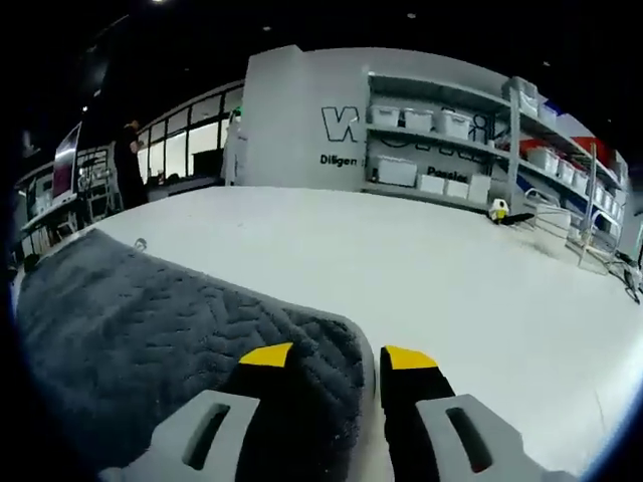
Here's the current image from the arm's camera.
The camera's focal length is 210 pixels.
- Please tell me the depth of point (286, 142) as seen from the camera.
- 7.9 ft
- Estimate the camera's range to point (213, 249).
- 0.8 ft
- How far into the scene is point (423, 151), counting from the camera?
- 7.0 ft
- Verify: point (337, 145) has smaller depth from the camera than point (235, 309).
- nope
